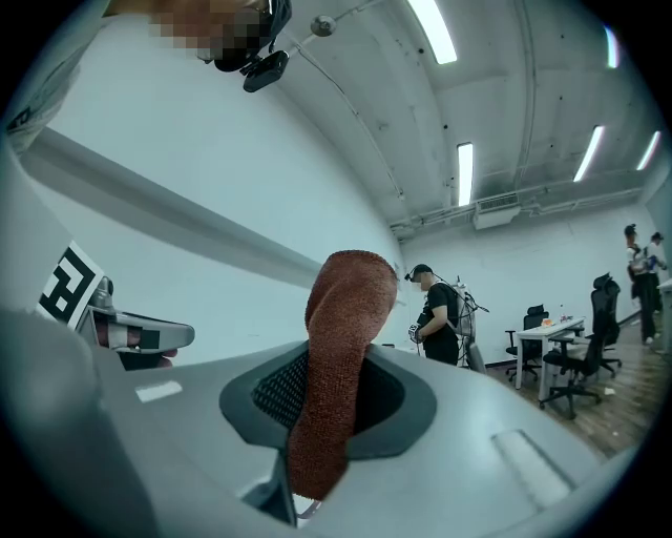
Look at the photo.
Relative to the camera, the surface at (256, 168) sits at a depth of 30.6in.
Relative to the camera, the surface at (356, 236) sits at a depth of 65.4in.
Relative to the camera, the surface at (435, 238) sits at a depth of 126.8in.
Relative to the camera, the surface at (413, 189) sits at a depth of 97.0in.
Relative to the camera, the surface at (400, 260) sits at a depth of 132.5in.
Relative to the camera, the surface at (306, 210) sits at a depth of 42.1in.
